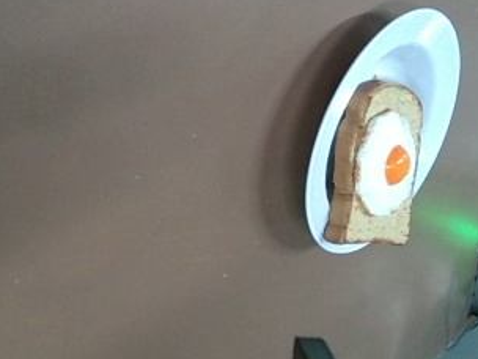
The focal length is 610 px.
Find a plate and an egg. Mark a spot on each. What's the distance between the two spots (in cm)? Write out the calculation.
Plate: pixel (415, 52), depth ≈ 51.6 cm
Egg: pixel (387, 155), depth ≈ 50.6 cm
Difference in the image plane ≈ 9.1 cm
Depth difference = 51.6 - 50.6 = 1.0 cm
Distance = sqrt(difference in the image plane^2 + depth difference^2) = sqrt(9.1^2 + 1.0^2) = 9.2 cm
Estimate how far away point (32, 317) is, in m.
0.373
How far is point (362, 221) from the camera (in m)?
0.509
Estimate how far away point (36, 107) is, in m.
0.322
